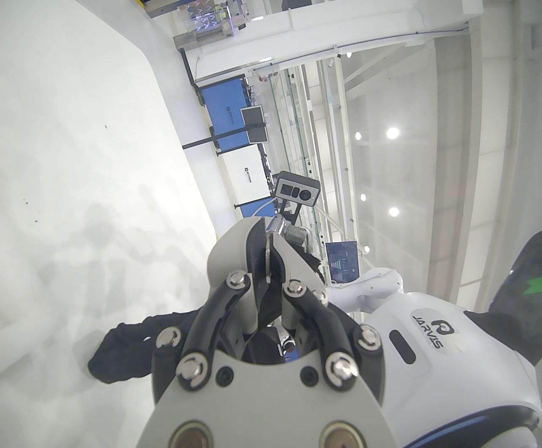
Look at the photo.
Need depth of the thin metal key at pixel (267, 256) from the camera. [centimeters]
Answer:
12.2cm.
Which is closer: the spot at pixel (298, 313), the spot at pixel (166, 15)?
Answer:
The spot at pixel (298, 313).
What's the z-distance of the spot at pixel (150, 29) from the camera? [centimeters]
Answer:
252.2cm.
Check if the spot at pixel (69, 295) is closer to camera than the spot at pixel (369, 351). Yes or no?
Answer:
No.
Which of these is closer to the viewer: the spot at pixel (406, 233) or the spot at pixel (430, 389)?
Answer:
The spot at pixel (430, 389).
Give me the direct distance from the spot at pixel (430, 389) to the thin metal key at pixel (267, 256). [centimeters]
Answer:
38.0cm.
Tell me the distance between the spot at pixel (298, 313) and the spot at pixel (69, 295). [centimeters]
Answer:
25.0cm.
